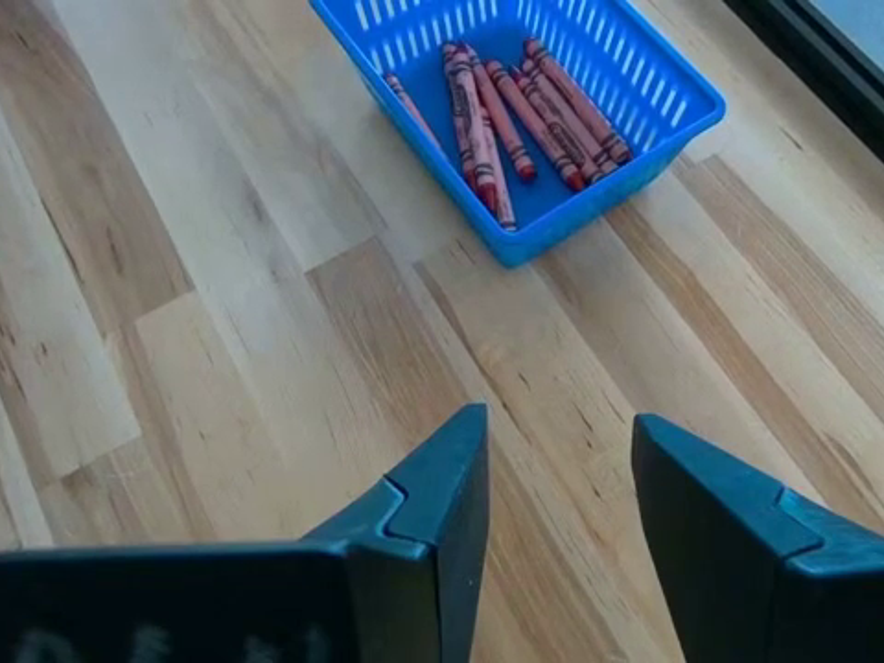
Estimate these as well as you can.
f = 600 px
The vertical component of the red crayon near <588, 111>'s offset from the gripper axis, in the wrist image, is five centimetres up.
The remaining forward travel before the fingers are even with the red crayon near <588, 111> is twenty-two centimetres.
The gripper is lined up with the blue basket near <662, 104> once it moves five centimetres right and six centimetres up.
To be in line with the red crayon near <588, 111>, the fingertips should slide two centimetres right.
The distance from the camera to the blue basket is twenty-seven centimetres.
